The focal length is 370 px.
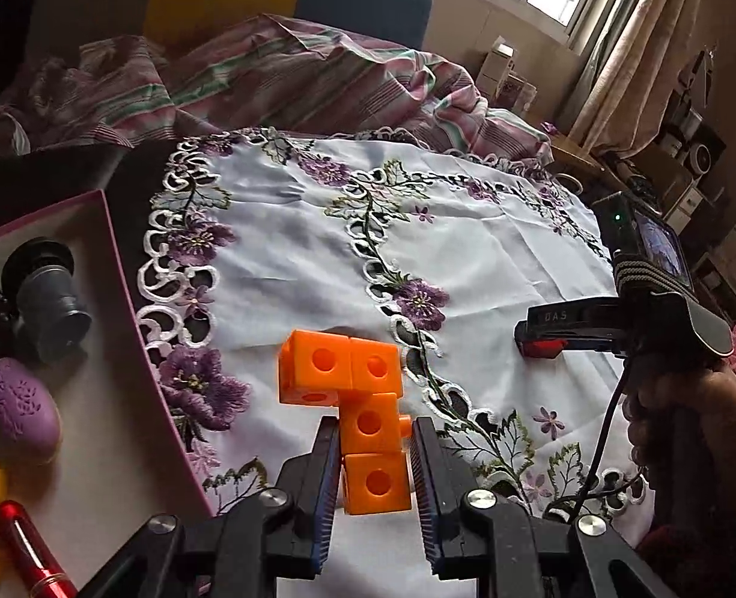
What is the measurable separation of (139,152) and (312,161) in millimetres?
221

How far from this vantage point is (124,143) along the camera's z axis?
1.404 ft

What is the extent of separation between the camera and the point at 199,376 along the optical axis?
199mm

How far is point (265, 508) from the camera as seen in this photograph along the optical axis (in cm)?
7.0

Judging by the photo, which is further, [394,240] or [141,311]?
[394,240]

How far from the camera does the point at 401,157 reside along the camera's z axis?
49.9cm

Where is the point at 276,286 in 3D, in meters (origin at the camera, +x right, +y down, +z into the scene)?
(-0.068, -0.009, 0.272)

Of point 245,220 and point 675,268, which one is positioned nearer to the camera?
point 675,268

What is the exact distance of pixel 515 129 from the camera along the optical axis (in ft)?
2.095

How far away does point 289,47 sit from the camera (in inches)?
23.63

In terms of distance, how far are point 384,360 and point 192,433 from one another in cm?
12.4

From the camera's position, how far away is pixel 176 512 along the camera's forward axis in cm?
14.1

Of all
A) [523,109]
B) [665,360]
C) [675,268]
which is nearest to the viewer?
[665,360]

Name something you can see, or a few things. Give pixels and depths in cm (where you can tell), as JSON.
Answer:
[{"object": "red tube", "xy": [32, 558]}, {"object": "pink-rimmed box", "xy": [108, 247], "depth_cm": 21.6}, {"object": "dark lens", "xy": [50, 300]}, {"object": "embroidered white cloth", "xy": [468, 245], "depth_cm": 40.5}]

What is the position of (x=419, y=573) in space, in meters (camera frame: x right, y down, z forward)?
(0.027, 0.143, 0.153)

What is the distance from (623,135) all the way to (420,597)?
6.318 ft

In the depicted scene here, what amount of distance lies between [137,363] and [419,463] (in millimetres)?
179

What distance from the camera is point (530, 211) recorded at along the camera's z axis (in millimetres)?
542
